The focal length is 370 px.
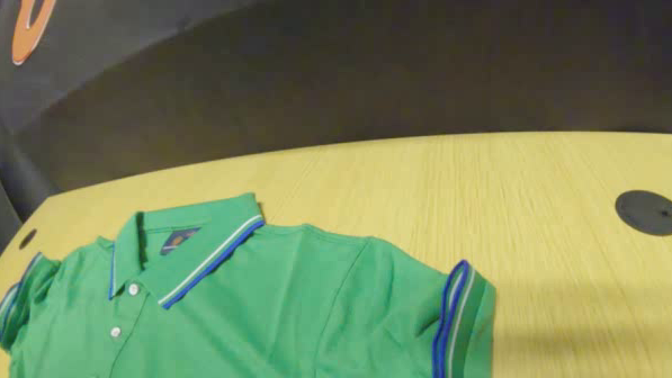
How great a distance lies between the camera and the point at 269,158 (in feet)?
1.283

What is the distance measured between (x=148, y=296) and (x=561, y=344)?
0.871 ft

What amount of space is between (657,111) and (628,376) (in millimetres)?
311

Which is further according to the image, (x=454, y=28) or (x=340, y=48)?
(x=340, y=48)

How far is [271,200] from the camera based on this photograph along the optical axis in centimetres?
30.9

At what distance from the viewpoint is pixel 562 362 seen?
0.373ft

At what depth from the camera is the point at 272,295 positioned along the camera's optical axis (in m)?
0.206

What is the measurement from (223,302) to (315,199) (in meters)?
0.121

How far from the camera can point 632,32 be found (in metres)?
0.203

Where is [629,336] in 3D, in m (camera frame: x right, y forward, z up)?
(0.129, 0.109, -0.075)

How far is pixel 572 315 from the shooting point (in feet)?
0.437

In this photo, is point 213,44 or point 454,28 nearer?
point 454,28

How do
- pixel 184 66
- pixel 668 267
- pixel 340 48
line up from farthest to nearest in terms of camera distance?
pixel 184 66, pixel 340 48, pixel 668 267

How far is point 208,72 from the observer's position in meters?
0.334

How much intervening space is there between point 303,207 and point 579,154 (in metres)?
0.240

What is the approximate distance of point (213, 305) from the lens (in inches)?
8.12

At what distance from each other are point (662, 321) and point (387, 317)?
0.468ft

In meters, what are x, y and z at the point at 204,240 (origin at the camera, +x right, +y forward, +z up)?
(-0.106, 0.270, -0.041)

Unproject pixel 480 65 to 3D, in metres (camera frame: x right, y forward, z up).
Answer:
(0.115, 0.277, 0.124)

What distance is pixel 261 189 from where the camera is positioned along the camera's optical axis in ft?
1.088

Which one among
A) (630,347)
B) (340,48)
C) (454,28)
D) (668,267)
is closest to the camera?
(630,347)

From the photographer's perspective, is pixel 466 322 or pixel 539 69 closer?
pixel 466 322

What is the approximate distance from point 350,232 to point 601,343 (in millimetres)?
171
